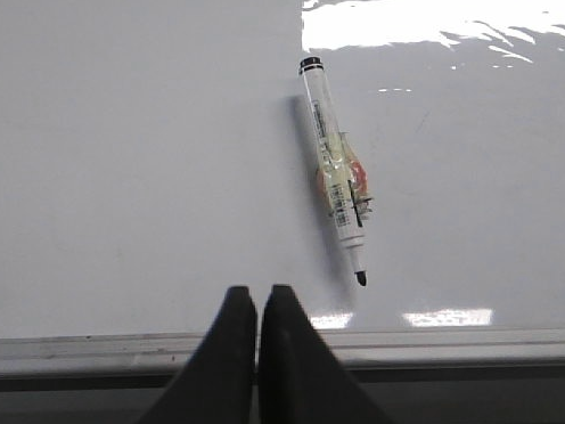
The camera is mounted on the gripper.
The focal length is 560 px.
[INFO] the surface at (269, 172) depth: 34.2 centimetres.
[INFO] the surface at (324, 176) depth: 32.3 centimetres.
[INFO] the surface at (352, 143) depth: 35.0 centimetres.
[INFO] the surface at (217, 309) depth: 32.2 centimetres.
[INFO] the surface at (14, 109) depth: 34.2 centimetres.
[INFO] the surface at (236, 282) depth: 32.6 centimetres.
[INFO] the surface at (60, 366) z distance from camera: 30.7 centimetres.
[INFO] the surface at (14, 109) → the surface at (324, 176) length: 19.7 centimetres.
